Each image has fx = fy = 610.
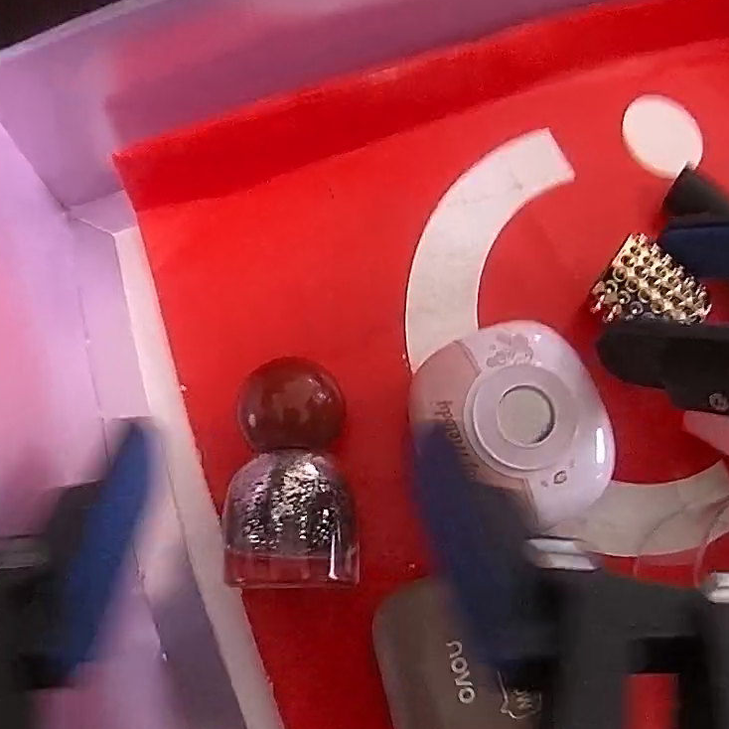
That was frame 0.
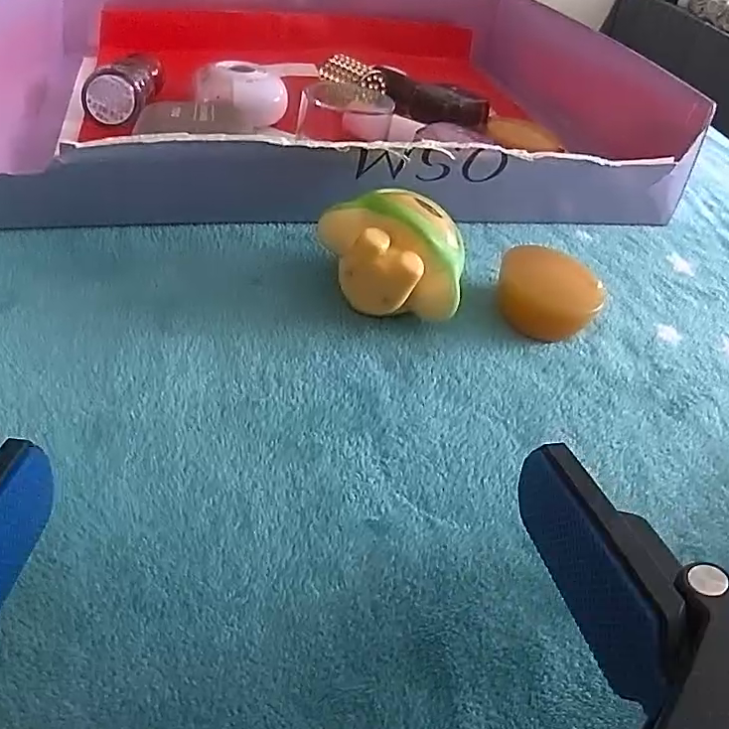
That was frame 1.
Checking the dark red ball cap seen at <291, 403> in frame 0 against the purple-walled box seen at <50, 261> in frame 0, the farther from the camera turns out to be the purple-walled box.
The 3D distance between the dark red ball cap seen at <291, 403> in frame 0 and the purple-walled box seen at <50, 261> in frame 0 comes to 0.081 metres.
